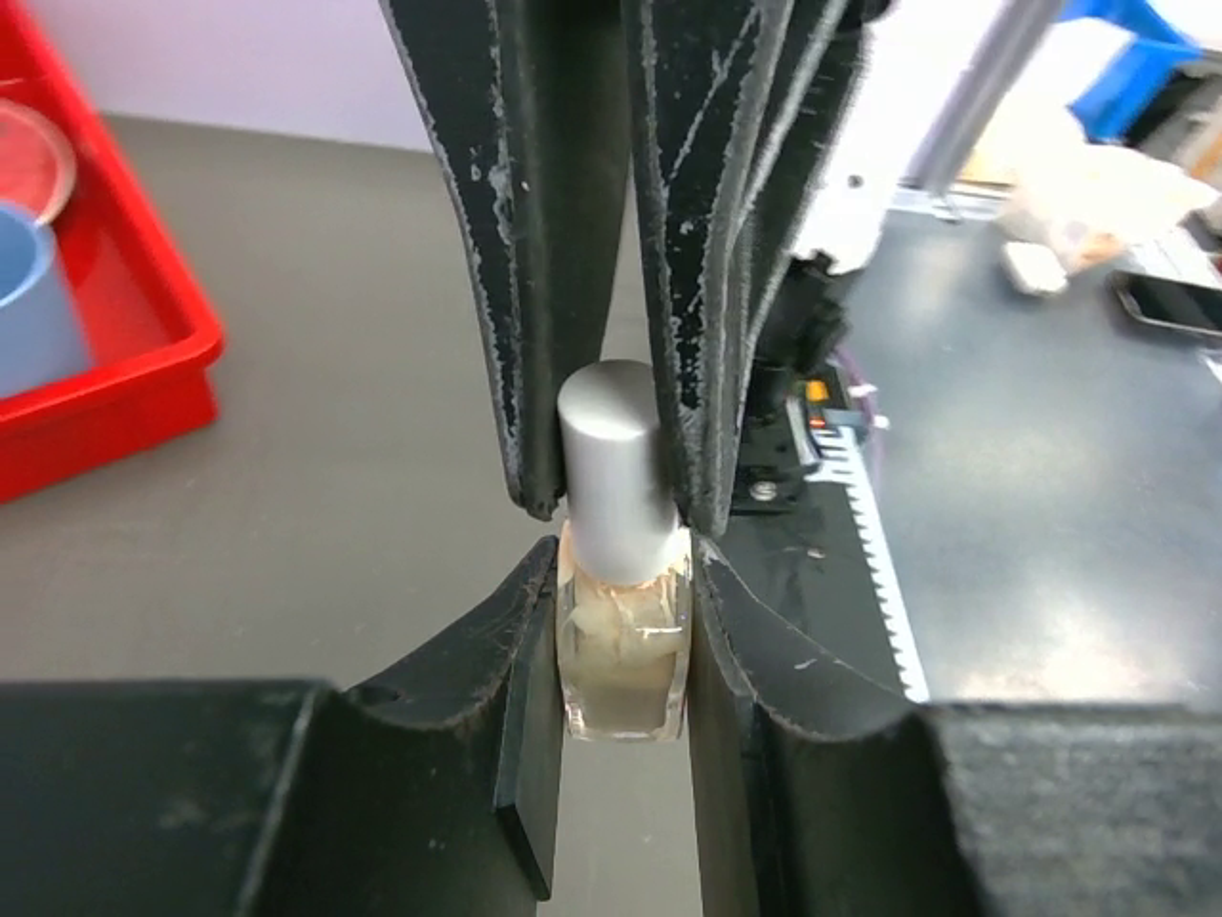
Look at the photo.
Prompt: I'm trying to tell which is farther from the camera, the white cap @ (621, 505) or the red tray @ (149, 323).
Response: The red tray

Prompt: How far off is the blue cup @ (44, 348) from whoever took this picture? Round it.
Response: 14 inches

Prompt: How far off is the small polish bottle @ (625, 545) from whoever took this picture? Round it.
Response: 4 inches

